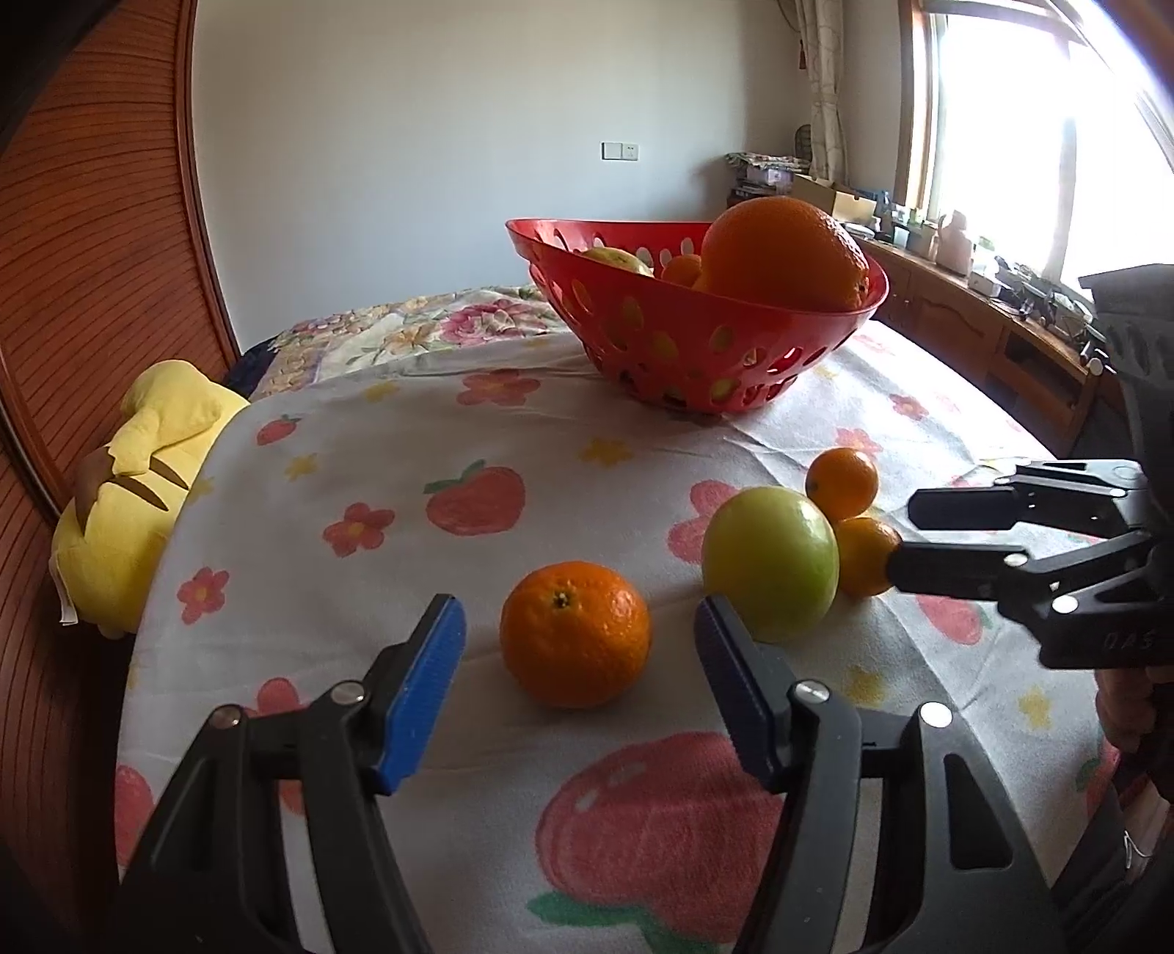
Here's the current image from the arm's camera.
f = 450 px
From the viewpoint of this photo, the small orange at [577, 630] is 12 centimeters away.
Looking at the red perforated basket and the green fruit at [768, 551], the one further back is the red perforated basket.
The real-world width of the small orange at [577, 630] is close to 4 centimeters.
